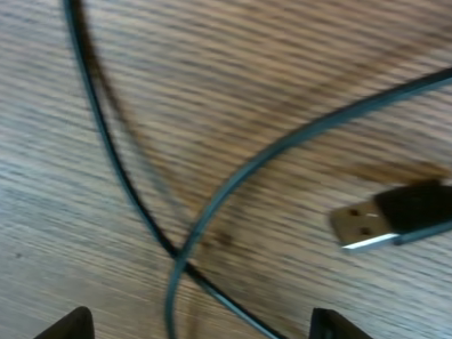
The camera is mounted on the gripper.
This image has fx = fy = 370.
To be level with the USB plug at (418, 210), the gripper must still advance 0.008 metres.
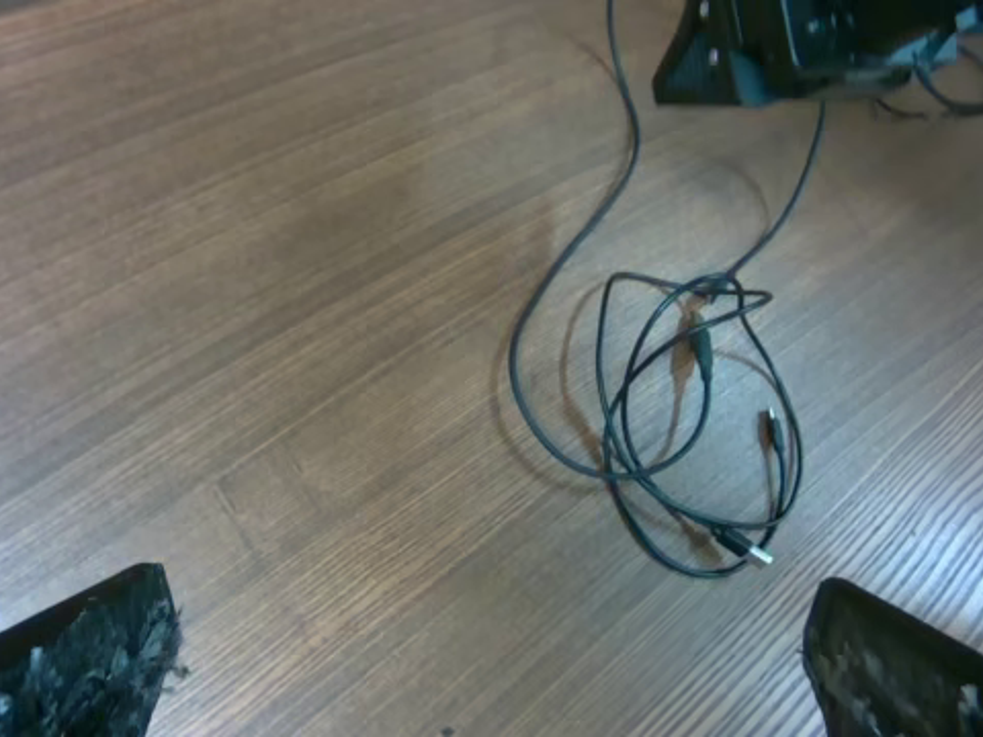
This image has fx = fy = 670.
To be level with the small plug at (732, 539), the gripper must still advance 0.237 metres.
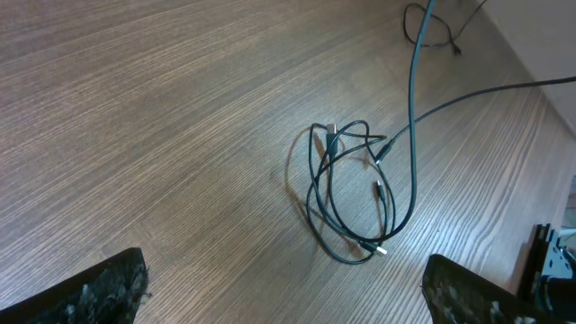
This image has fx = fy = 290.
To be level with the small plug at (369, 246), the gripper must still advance 0.213 metres.
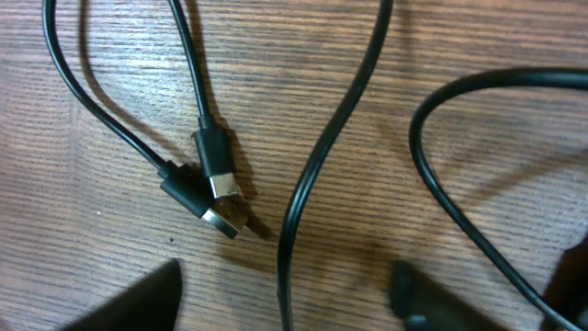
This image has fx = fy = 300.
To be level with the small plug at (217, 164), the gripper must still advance 0.016 metres.
